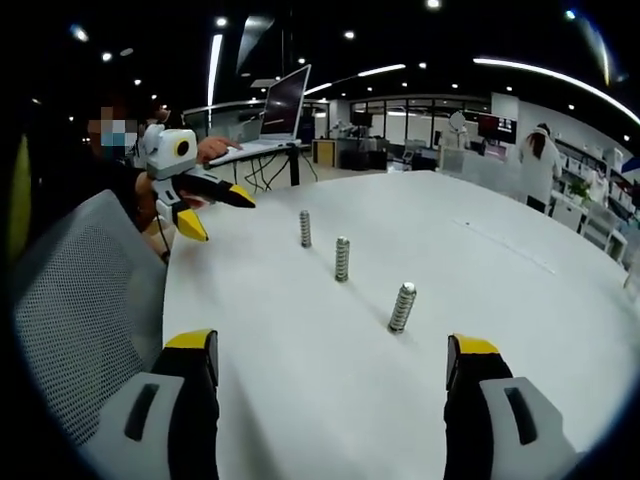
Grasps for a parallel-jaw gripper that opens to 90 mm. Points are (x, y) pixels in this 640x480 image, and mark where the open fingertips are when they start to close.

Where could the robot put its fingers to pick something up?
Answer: [[382, 306], [420, 316]]

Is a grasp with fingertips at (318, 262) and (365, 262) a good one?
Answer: Yes

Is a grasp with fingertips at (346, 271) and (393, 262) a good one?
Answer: No

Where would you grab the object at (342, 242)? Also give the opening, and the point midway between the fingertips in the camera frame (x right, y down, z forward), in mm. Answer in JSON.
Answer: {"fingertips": [[317, 265], [366, 258]], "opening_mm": 61, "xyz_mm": [17, 21, 250]}

